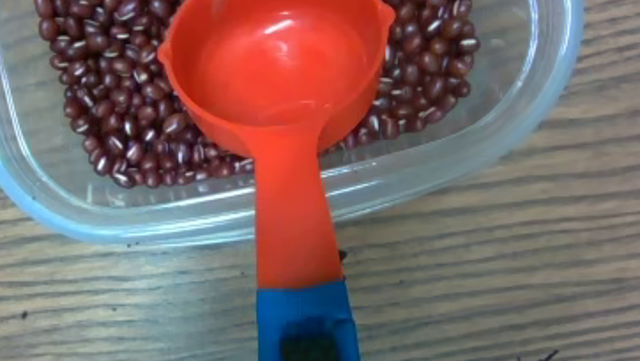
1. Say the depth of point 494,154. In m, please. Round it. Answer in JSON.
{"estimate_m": 0.15}
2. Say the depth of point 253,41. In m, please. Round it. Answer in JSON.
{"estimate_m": 0.19}
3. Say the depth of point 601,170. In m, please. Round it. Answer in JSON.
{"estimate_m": 0.23}
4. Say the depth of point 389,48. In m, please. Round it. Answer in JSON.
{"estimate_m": 0.19}
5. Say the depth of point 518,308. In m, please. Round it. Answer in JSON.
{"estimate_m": 0.23}
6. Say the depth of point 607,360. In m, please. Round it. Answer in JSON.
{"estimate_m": 0.23}
